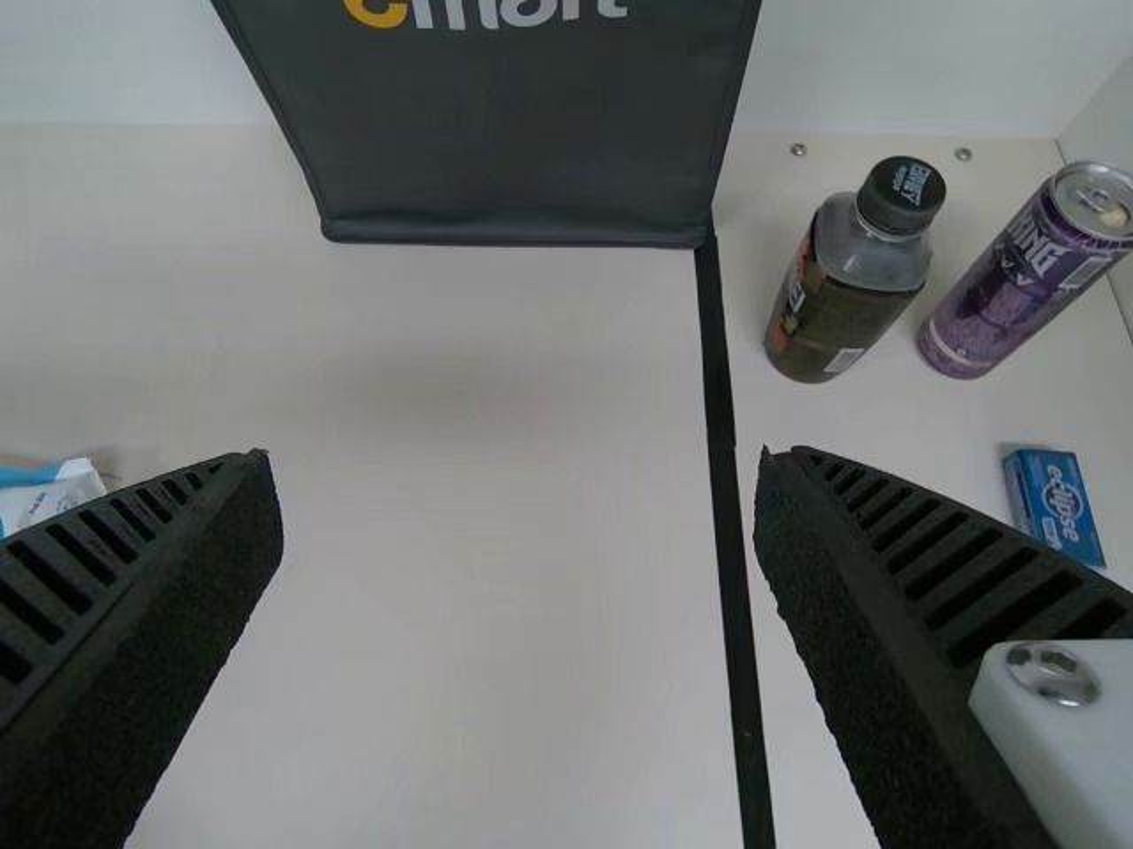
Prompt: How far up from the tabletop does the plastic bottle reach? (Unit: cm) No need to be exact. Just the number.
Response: 17

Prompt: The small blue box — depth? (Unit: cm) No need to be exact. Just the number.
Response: 44

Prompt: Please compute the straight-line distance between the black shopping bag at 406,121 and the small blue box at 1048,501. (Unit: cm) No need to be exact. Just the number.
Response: 47

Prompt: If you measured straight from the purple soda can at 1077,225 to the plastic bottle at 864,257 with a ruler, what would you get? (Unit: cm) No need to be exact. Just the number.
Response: 11

